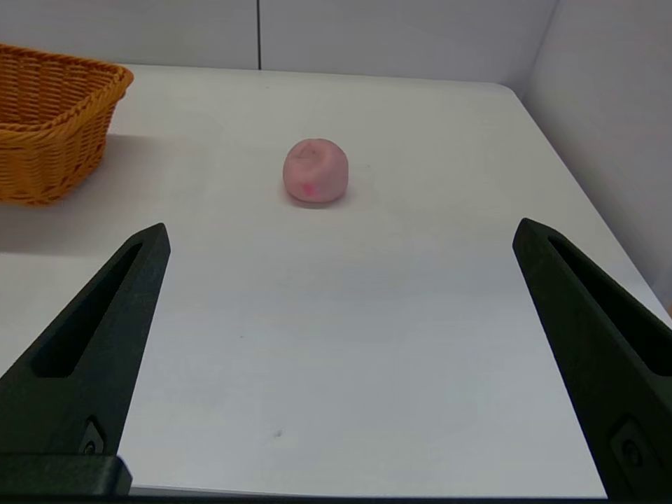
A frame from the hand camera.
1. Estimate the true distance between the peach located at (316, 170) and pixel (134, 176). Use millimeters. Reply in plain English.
That's roughly 188 millimetres.
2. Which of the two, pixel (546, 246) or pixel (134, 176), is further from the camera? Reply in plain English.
Farther: pixel (134, 176)
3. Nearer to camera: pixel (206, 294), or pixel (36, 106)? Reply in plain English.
Pixel (206, 294) is closest.
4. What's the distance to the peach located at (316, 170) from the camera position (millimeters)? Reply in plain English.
404 millimetres or so.
